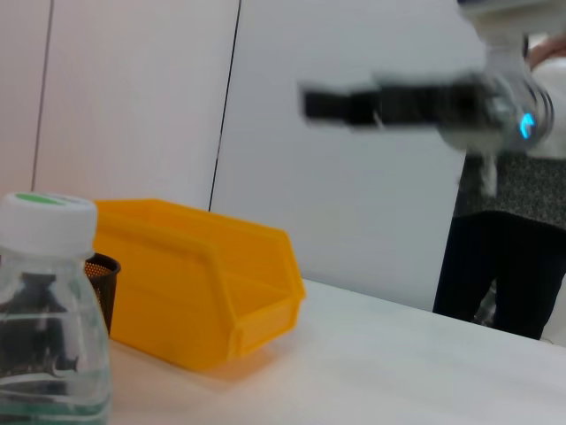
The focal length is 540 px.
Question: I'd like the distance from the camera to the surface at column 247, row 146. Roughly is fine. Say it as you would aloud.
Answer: Thirty-six inches.

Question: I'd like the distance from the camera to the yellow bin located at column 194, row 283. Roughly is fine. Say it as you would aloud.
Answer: Eighteen inches.

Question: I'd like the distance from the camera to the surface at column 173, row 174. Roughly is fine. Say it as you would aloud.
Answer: Thirty-three inches.

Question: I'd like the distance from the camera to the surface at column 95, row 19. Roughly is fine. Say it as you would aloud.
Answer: Twenty-four inches.

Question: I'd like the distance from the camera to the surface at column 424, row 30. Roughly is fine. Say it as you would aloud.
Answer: Thirty-two inches.

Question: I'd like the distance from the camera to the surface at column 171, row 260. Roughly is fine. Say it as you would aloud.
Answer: Eighteen inches.

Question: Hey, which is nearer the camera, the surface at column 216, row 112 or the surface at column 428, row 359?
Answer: The surface at column 428, row 359.

